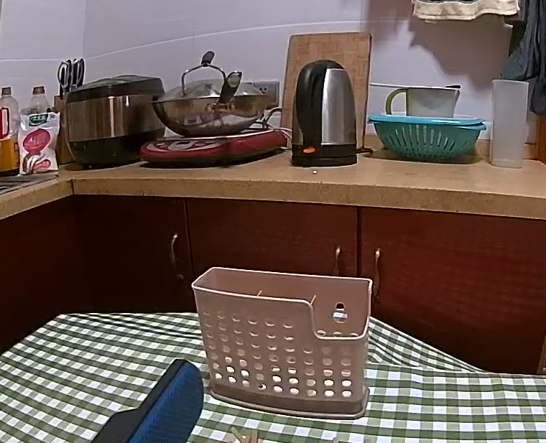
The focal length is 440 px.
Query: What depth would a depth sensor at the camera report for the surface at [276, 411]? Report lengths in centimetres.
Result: Around 46.6 centimeters
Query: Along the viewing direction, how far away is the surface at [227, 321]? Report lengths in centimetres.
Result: Around 45.7 centimeters
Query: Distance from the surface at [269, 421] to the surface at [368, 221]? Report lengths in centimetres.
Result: Around 42.2 centimeters
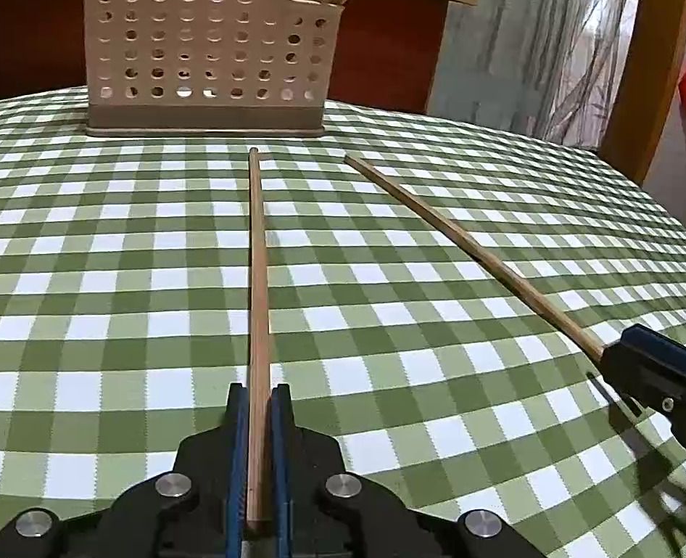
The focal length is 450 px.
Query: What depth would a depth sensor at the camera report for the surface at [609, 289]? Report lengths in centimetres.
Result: Around 24.4 centimeters
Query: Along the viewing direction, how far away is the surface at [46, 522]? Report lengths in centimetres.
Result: Around 5.3 centimeters
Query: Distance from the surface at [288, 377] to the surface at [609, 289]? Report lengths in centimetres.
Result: Around 21.3 centimeters
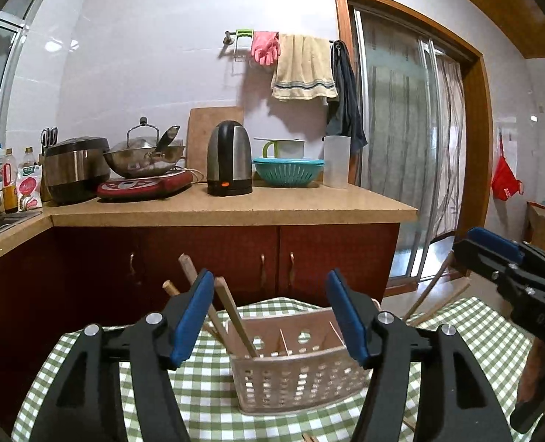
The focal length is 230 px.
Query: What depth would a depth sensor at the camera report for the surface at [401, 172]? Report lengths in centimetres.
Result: Around 144.2 centimeters
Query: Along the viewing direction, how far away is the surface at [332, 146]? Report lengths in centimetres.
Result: Around 86.3 centimeters
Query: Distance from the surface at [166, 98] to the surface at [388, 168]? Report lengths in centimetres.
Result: Around 145.5 centimeters
